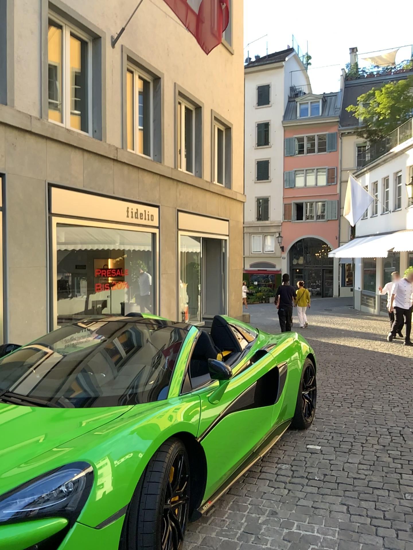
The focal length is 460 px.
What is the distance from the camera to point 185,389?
266 centimetres

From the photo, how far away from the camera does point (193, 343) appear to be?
289cm

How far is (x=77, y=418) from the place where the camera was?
2.17 meters

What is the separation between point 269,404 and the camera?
358 cm

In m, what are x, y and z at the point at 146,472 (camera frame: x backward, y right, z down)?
(-2.05, -0.26, 0.91)

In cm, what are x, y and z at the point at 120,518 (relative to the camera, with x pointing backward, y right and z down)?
(-187, -35, 102)

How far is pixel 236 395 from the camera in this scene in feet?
9.91

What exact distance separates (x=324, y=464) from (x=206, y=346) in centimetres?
149

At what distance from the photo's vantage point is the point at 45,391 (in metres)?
2.48

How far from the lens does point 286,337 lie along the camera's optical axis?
427 centimetres

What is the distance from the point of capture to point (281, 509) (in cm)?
281

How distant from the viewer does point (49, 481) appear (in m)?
1.79

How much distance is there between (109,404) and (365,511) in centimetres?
171

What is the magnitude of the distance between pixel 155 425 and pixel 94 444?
303 mm

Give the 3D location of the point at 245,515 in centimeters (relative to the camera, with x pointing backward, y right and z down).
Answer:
(-274, 24, 148)

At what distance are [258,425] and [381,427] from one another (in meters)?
1.80
